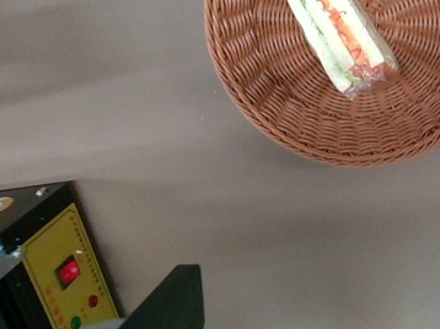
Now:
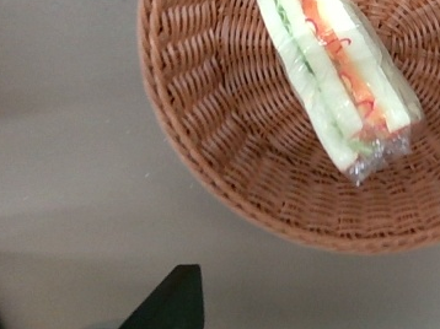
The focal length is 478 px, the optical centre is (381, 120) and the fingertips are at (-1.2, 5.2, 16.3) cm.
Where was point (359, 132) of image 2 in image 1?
[352, 68]
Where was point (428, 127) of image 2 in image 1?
[403, 77]
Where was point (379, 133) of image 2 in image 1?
[365, 68]
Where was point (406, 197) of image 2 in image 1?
[388, 128]
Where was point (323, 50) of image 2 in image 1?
[328, 19]
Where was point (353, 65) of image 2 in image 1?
[348, 27]
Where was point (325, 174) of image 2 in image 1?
[330, 114]
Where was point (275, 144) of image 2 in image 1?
[295, 92]
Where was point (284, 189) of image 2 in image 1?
[302, 123]
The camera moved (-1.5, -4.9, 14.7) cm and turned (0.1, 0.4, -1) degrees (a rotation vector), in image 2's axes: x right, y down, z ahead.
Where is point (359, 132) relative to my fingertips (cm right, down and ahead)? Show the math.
In image 1: (352, 68)
Lens distortion: small
Corrected for the turn = (352, 68) rotated by (-0.1, -0.4, 1) degrees = (350, 68)
Shift in y = 68 − 132 = -64 px
Pixels from centre = 68 − 120 = -52 px
Depth = (focal length × move down − pixels from centre × move ahead) ÷ shift = (478 × (-4.9) − (-52) × 14.7) ÷ (-64) = (-2342.2 − (-764.4)) ÷ (-64) = -1577.8 ÷ (-64) = 24.7 cm
Right of the camera = (x − centre x) × depth ÷ focal length = (359 − 381) × 24.7 ÷ 478 = -1.1 cm
Down from the camera = (y − centre y) × depth ÷ focal length = (132 − 120) × 24.7 ÷ 478 = 0.6 cm
Offset = (right, down, depth) − fingertips = (-1.1, 0.6, 24.7) − (-1.2, 5.2, 16.3) = (0.1, -4.6, 8.4) cm
Is that point where the fingertips would close? no
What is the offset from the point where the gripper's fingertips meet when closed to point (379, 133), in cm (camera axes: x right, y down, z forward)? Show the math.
In image 1: (365, 68)
Lens distortion: small
Corrected for the turn = (365, 68) rotated by (-0.1, -0.4, 1) degrees = (363, 69)
Shift in y = 69 − 133 = -64 px
Pixels from centre = 69 − 120 = -51 px
Depth = (focal length × move down − pixels from centre × move ahead) ÷ shift = (478 × (-4.9) − (-51) × 14.7) ÷ (-64) = (-2342.2 − (-749.7)) ÷ (-64) = -1592.5 ÷ (-64) = 24.9 cm
Right of the camera = (x − centre x) × depth ÷ focal length = (379 − 381) × 24.9 ÷ 478 = -0.1 cm
Down from the camera = (y − centre y) × depth ÷ focal length = (133 − 120) × 24.9 ÷ 478 = 0.7 cm
Offset = (right, down, depth) − fingertips = (-0.1, 0.7, 24.9) − (-1.2, 5.2, 16.3) = (1.1, -4.5, 8.6) cm
Is that point where the fingertips would close? no
